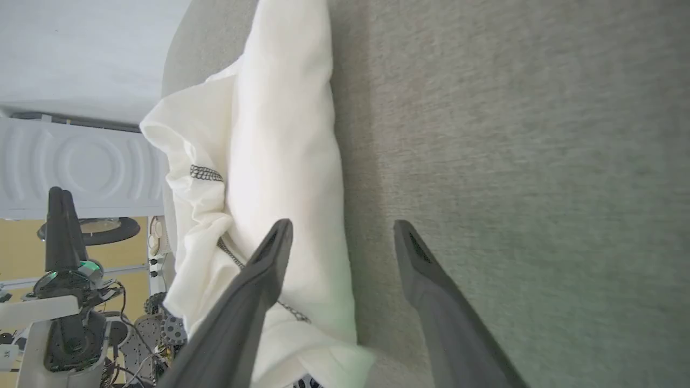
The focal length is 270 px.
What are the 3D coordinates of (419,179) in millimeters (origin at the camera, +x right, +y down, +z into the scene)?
(32, -6, 113)

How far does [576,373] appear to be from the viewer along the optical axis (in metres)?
0.080

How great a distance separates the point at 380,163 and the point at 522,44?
0.069 meters

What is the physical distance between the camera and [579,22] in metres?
0.073

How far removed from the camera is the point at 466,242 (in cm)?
10.1

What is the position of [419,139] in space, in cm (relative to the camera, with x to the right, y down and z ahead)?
(3.2, -2.3, 11.2)

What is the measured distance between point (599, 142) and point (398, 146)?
6.8 cm

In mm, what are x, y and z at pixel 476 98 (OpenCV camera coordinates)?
(48, -34, 94)

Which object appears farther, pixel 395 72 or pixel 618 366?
pixel 395 72

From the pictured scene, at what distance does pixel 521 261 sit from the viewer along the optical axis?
89 mm

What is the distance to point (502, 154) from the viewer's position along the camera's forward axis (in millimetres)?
90

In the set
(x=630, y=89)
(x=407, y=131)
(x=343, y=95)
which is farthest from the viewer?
(x=343, y=95)

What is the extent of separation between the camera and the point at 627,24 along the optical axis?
0.066 meters

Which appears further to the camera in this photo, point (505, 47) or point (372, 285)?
point (372, 285)

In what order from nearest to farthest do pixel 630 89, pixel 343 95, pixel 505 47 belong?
1. pixel 630 89
2. pixel 505 47
3. pixel 343 95

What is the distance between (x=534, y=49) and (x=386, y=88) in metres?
0.058

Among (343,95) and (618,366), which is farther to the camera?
(343,95)

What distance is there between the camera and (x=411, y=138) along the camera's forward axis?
115 millimetres

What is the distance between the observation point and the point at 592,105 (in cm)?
7.3

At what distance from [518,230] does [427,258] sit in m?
0.033

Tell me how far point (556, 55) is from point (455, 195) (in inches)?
2.11

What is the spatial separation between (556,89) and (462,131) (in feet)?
0.099

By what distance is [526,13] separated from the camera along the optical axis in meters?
0.082
